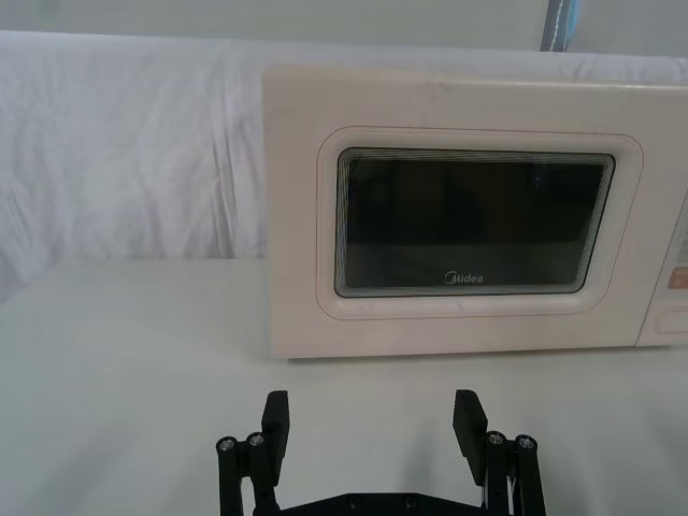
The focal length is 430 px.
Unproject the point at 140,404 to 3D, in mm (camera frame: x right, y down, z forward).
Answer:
(-166, 117, 340)

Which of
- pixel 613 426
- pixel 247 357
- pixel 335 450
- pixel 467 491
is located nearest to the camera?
pixel 467 491

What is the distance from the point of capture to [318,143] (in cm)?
30.0

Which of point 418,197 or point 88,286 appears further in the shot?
point 88,286

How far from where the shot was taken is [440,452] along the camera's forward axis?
0.989 feet

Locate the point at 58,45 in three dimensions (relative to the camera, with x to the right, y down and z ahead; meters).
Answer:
(-0.388, -0.287, 0.567)

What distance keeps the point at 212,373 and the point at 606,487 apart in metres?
0.311

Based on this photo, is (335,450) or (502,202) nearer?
(335,450)

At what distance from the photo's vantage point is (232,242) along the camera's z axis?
673 mm

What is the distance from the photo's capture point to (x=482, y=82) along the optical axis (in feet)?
0.987

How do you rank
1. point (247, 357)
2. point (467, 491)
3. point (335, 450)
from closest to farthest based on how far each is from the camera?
1. point (467, 491)
2. point (335, 450)
3. point (247, 357)

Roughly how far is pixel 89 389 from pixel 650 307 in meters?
0.505

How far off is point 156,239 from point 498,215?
523 millimetres

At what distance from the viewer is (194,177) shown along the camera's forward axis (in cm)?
63.6

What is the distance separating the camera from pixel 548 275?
0.375 m

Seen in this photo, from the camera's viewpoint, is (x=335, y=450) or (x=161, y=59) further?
(x=161, y=59)

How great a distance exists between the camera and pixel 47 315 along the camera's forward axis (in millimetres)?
457

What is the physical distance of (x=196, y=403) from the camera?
34.3cm

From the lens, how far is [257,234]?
0.671m

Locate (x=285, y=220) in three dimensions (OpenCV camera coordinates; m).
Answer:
(-0.046, -0.028, 0.318)

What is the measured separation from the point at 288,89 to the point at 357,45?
0.389m

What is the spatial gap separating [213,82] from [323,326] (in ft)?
1.393

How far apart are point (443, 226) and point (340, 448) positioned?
0.187 meters
